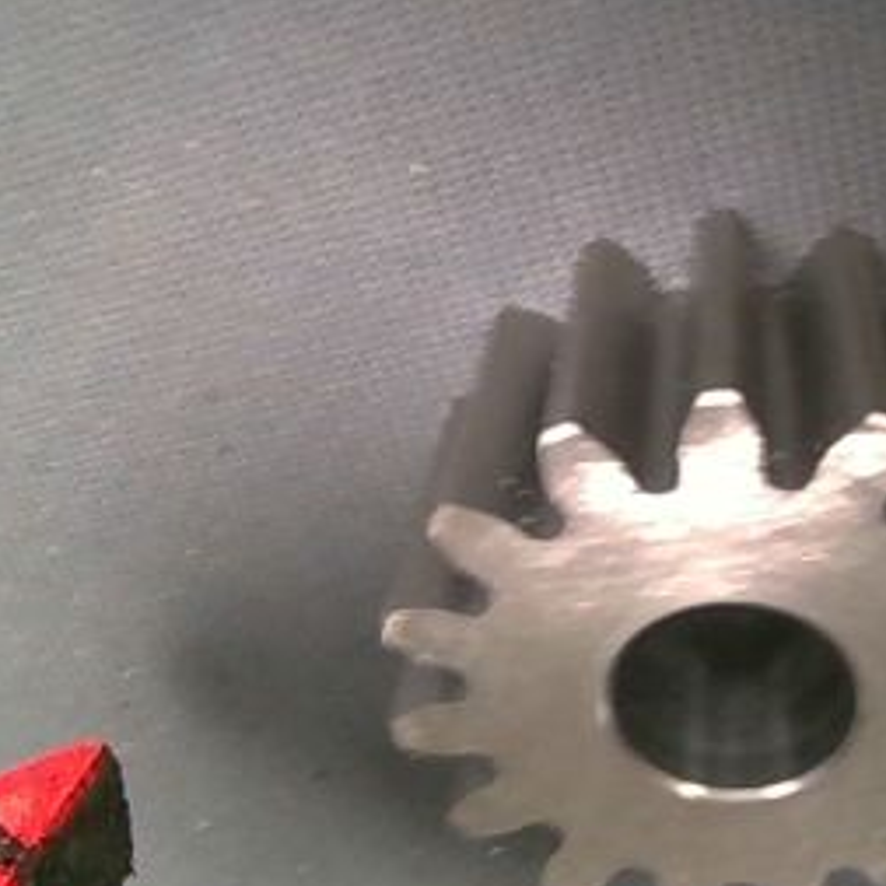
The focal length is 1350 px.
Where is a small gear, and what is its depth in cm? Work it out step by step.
Location: (730, 695)
Edges: (738, 225), (738, 884)
Size in the image = 884 − 225 = 659 px
Actual size ≈ 4.4 cm
Distance = focal length × actual size / size in the image = 1350 × 4.4 / 659 = 9.0 cm
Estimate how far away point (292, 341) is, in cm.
9.9
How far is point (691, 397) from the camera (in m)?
0.07
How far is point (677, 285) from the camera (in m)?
0.10
